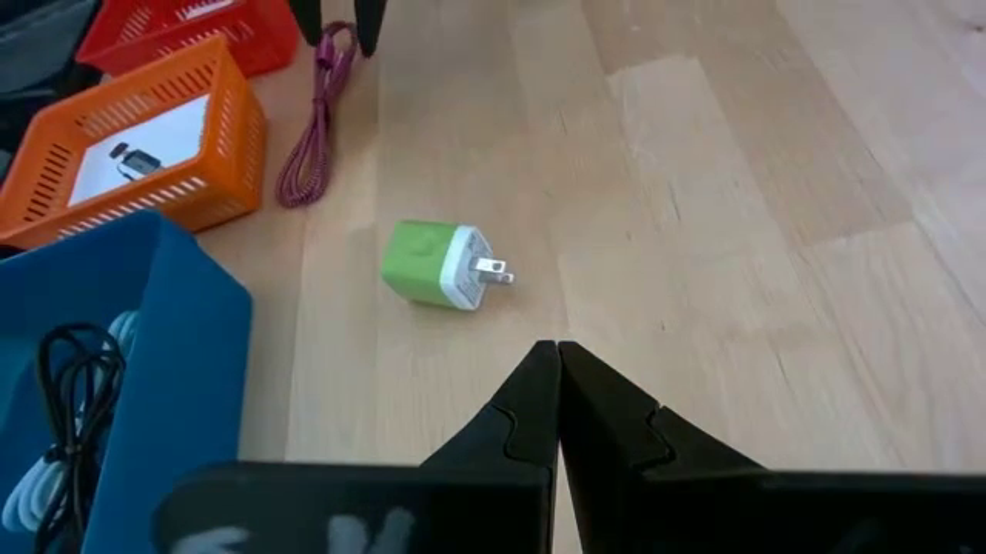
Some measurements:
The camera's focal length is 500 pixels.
Would lifting the white printed card seen at (142, 143) straight up in the picture leave it on the right side of the image?
A. yes
B. no
B. no
Would a stick that only spans the distance from the camera to the charger be long enough to touch the white printed card seen at (142, 143) from the camera?
A. yes
B. no
B. no
Measuring distance in pixels from the image's bottom edge, which of the charger or the white printed card seen at (142, 143) is closer?
A. the white printed card
B. the charger
B. the charger
In a depth image where larger numbers mean farther from the camera, which would have the larger value, the charger or the white printed card seen at (142, 143)?
A. the charger
B. the white printed card
B. the white printed card
Trimming the picture from its left side, which would disappear sooner: the charger or the white printed card seen at (142, 143)?
A. the white printed card
B. the charger
A. the white printed card
Trimming the image from the bottom edge upward, which of the white printed card seen at (142, 143) or the charger stays visible longer?
A. the charger
B. the white printed card
B. the white printed card
